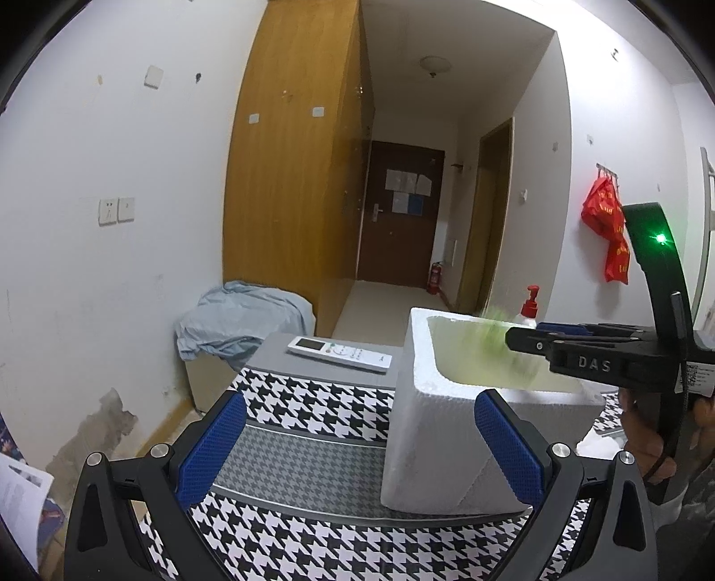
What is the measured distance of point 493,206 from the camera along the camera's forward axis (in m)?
2.457

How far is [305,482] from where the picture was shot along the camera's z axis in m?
0.251

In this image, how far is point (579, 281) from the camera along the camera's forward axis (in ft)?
3.903

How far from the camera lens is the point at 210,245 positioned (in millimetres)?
1281

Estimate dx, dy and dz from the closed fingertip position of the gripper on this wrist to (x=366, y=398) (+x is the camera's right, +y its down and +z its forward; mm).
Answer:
(10, 99, 275)

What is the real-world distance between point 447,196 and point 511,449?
4001 millimetres

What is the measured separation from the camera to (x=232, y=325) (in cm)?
110.3

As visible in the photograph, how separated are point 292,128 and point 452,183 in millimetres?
2944

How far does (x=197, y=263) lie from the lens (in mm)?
1187

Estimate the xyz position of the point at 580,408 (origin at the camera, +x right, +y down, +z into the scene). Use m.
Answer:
(0.173, 0.076, 0.154)

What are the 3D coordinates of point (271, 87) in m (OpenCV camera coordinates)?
(-0.481, -1.217, 1.069)

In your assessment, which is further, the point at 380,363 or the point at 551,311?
the point at 551,311

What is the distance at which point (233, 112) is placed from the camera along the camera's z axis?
1109 mm

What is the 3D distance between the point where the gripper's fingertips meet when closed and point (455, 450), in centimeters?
11.2

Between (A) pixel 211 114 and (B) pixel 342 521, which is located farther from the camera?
(A) pixel 211 114

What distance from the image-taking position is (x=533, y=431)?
2.85 inches

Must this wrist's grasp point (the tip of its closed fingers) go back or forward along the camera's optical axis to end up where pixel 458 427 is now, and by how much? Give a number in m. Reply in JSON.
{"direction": "forward", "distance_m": 0.042}

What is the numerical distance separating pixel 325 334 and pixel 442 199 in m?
2.780

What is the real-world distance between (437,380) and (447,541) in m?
0.179

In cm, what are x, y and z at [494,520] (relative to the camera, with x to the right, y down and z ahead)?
(14.5, 22.5, 20.4)

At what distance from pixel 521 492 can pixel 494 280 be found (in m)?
2.248

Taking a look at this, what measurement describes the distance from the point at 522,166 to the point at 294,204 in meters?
1.615

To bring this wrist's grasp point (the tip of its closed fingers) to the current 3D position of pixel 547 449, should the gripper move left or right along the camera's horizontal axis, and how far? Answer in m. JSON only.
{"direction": "right", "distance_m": 0.059}

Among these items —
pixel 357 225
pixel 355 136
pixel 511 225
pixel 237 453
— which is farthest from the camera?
pixel 357 225

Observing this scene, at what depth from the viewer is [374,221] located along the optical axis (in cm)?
372.8

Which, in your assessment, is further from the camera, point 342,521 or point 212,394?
point 212,394

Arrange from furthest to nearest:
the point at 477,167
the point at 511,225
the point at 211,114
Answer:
the point at 477,167 → the point at 511,225 → the point at 211,114
